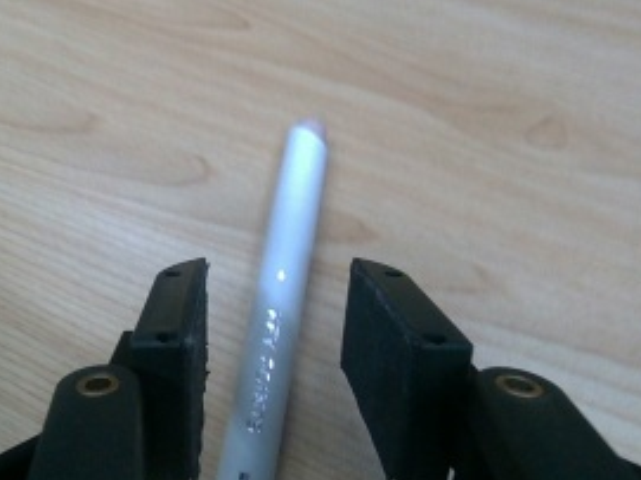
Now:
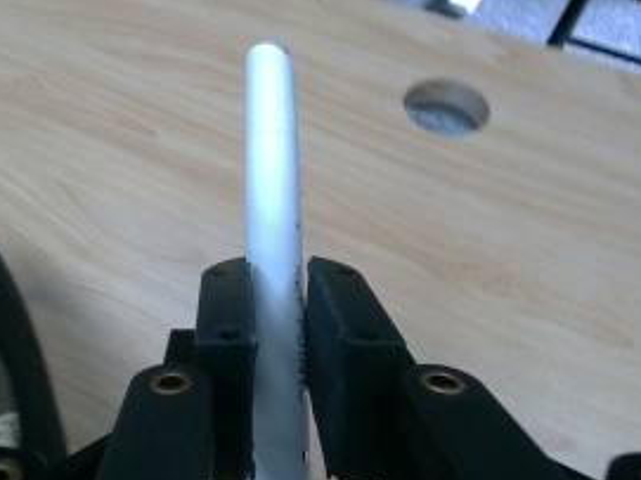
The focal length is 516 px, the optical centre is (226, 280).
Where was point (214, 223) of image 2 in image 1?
[111, 73]
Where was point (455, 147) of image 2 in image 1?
out of view
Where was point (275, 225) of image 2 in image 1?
moved
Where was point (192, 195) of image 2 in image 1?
[78, 36]
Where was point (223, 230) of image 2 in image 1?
[126, 81]
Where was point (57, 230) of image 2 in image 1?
out of view
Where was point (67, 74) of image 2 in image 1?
out of view
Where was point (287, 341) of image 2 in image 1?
moved
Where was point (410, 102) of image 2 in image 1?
out of view
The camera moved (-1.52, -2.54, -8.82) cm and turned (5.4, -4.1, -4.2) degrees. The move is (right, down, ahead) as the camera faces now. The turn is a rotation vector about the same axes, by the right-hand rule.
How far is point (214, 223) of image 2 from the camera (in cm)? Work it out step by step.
Match in image 1: (111, 73)
Lens distortion: small
With the camera's turn undone = (111, 73) rotated by (-5.4, 4.1, 4.2) degrees = (165, 124)
Disparity in y = 124 - 223 = -99 px
Pixels from centre = 124 - 280 = -156 px
Depth = (focal length · move down - pixels from centre · move ahead) / disparity = (516 · (-2.54) - (-156) · (-8.82)) / (-99) = (-1310.64 - 1375.92) / (-99) = -2686.56 / (-99) = 27.1 cm
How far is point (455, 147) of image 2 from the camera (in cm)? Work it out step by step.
Match in image 1: out of view, so can't triangulate
Depth by eye ≈ 28.8 cm
